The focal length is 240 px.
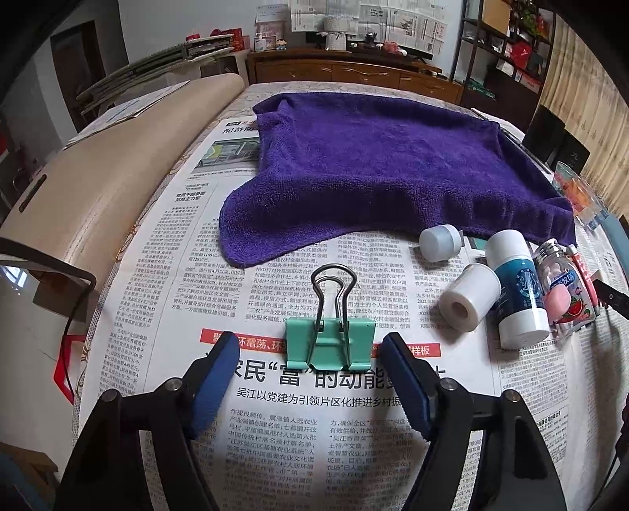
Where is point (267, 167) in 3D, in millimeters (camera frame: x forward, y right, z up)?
(145, -28, 69)

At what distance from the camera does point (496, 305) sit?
0.119 metres

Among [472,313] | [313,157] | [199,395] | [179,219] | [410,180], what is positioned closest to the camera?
[199,395]

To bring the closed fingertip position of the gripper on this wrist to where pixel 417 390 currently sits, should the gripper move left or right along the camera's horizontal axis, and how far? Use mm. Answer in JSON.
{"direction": "right", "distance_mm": 37}

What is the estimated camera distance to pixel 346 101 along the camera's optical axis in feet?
0.814

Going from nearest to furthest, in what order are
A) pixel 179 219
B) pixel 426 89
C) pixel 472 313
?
pixel 472 313
pixel 179 219
pixel 426 89

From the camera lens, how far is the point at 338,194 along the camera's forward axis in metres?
0.140

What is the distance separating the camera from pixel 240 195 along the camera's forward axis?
0.466 feet

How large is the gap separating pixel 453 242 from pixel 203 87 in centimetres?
43.9

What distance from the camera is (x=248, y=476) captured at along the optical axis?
0.272ft

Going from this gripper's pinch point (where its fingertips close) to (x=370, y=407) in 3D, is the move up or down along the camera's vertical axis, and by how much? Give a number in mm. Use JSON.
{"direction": "down", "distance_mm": 30}

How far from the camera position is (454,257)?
0.491ft

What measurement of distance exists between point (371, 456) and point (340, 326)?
0.223 feet

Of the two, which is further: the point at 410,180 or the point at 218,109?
the point at 218,109

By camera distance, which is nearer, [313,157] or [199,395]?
[199,395]

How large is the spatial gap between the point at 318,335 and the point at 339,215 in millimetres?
79

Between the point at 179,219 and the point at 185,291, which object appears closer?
the point at 185,291

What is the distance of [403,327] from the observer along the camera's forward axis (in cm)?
12.5

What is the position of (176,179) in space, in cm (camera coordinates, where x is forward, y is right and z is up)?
(20.5, -13.6, 9.6)

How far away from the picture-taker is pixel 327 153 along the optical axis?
209 millimetres

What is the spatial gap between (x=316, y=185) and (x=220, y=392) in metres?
0.120

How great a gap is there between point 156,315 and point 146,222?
0.095m

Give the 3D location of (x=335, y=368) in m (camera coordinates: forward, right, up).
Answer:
(0.110, 0.012, -0.046)

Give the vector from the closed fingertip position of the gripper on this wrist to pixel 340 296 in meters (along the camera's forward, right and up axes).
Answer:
(0.005, 0.017, 0.022)

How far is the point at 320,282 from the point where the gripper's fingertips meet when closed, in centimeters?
3.2

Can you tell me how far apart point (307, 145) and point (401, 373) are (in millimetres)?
215

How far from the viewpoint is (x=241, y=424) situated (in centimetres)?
9.8
